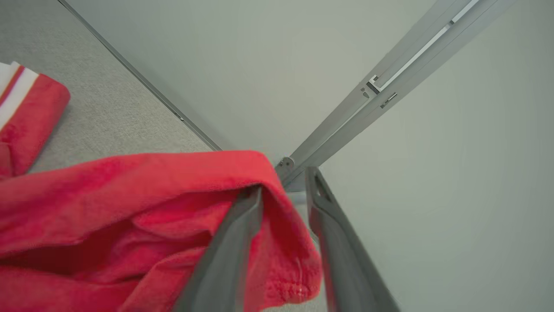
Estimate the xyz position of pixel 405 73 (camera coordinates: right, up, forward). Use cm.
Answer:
(20.2, 12.9, 32.8)

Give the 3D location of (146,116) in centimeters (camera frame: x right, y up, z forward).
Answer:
(-14.4, 4.4, 23.6)

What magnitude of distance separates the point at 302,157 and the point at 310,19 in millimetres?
278

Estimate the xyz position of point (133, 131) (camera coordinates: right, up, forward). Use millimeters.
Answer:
(-143, 25, 212)

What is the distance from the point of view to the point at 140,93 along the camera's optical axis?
254mm

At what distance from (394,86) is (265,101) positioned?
0.811 ft

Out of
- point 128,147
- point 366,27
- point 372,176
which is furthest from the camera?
point 372,176

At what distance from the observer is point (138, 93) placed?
25.3 cm

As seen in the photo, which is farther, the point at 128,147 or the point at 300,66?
the point at 300,66

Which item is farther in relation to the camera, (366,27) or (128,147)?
(366,27)

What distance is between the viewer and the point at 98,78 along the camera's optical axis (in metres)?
0.230

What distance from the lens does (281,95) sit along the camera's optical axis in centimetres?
44.2

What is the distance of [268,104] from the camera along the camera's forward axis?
0.468m

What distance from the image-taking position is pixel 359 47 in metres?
0.329

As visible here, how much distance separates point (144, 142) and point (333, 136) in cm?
34.0

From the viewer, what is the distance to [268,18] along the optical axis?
0.367 m

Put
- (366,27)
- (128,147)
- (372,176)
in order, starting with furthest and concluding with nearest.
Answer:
1. (372,176)
2. (366,27)
3. (128,147)

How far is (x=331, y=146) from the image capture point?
0.457 meters

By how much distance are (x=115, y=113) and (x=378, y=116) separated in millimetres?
385

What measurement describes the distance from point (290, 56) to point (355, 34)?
11.8 cm

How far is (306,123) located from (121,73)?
1.054 feet

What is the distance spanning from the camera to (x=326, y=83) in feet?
1.268

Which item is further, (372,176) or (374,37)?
(372,176)
